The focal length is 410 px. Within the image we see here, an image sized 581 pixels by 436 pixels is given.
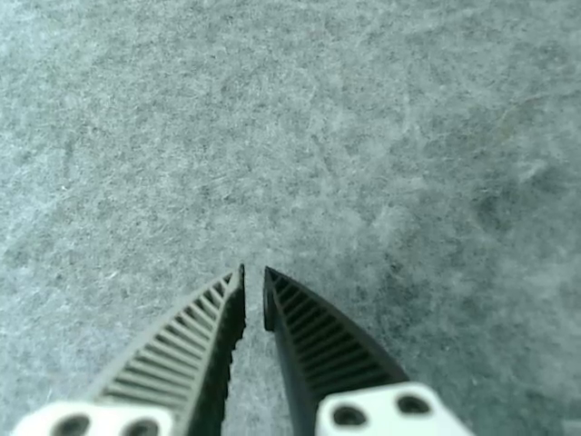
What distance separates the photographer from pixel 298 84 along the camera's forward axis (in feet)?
0.62

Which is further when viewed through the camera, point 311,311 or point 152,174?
point 152,174

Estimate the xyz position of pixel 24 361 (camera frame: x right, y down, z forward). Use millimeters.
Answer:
(-113, 59, 174)

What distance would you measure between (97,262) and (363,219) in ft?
0.38

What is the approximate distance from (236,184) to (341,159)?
0.05 metres

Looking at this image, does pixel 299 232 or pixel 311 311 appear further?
pixel 299 232

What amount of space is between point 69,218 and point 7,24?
0.12 m

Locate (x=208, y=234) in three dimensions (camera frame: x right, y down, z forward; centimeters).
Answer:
(-3.5, 0.6, 17.8)

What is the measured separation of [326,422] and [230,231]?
4.53 inches

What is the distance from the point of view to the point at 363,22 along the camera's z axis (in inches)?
7.56

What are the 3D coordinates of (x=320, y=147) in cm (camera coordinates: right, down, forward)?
(1.4, -3.2, 18.1)

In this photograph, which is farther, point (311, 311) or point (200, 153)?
point (200, 153)

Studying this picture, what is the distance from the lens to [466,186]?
0.560 feet

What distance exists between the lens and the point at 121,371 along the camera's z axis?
0.09 meters

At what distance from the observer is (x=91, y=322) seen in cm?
17.5

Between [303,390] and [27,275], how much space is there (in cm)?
15.4

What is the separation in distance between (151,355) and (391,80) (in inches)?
5.99

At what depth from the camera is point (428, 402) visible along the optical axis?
7.4cm

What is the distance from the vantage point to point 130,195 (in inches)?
7.31

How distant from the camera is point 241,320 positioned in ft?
0.41

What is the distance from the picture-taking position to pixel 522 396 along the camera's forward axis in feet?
0.49
